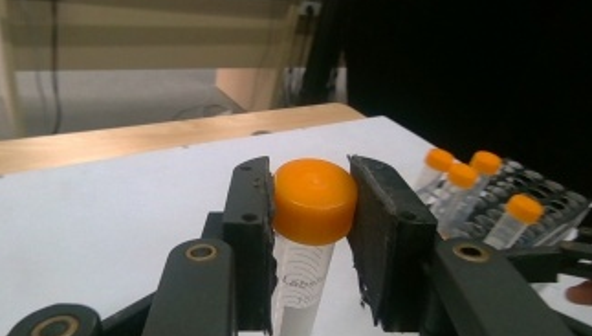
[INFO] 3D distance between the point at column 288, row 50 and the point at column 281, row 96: 23 cm
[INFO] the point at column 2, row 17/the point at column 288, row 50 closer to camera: the point at column 2, row 17
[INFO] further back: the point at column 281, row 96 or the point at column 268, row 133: the point at column 281, row 96
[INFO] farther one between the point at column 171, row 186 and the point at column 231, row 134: the point at column 231, row 134
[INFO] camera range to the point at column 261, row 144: 55 cm
